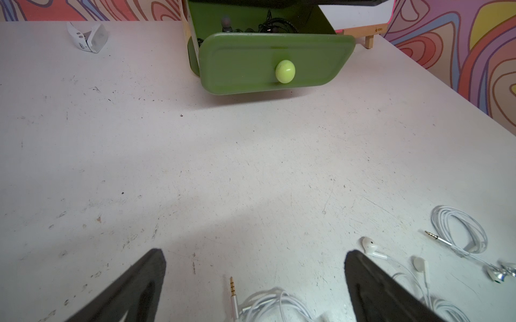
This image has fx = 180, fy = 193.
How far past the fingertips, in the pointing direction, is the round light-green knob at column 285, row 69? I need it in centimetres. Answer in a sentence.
Ignoring sideways offset, the round light-green knob at column 285, row 69 is ahead of the fingertips along the approach axis by 17.0 cm.
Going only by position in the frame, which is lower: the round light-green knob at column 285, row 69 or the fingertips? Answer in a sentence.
The fingertips are lower in the frame.
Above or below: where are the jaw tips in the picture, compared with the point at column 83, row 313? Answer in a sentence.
The jaw tips appear above the point at column 83, row 313 in the picture.
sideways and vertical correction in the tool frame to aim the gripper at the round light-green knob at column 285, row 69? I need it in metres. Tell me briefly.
You'd move 0.031 m right and 0.079 m up.
